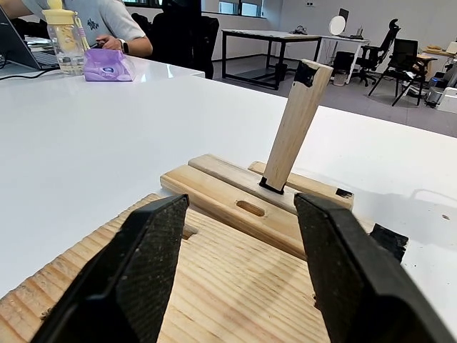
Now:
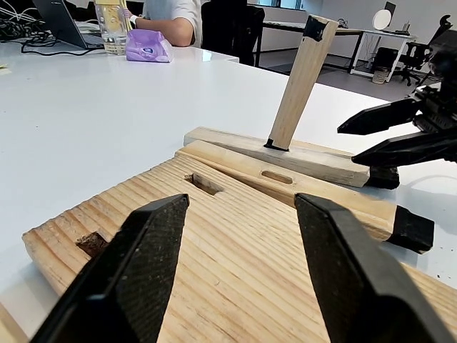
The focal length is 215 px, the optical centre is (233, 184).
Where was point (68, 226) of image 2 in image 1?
[30, 297]
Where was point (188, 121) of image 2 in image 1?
[156, 149]
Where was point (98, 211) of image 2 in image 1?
[62, 276]
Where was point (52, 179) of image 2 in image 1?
[9, 233]
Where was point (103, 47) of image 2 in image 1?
[58, 67]
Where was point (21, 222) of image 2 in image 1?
out of view
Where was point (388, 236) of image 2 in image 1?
hidden
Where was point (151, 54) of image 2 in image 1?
[112, 74]
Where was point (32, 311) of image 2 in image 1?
out of view
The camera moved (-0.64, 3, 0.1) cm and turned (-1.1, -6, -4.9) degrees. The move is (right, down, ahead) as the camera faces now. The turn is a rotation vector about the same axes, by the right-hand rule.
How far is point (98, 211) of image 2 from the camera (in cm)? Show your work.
In image 1: (62, 276)
Lens distortion: small
With the camera's turn undone = (62, 276) rotated by (1.1, 6, 4.9) degrees = (91, 252)
Disparity in y = 252 - 211 = 41 px
Pixels from centre = 252 - 184 = 68 px
Depth = (focal length * move down - pixels from centre * move ahead) / disparity = (215 * 3 - 68 * 0.1) / 41 = (645 - 6.8) / 41 = 638.2 / 41 = 15.6 cm
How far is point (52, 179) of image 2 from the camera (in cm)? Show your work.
In image 1: (9, 233)
Lens distortion: small
With the camera's turn undone = (9, 233) rotated by (1.1, 6, 4.9) degrees = (49, 208)
Disparity in y = 208 - 179 = 29 px
Pixels from centre = 208 - 184 = 24 px
Depth = (focal length * move down - pixels from centre * move ahead) / disparity = (215 * 3 - 24 * 0.1) / 29 = (645 - 2.4) / 29 = 642.6 / 29 = 22.2 cm
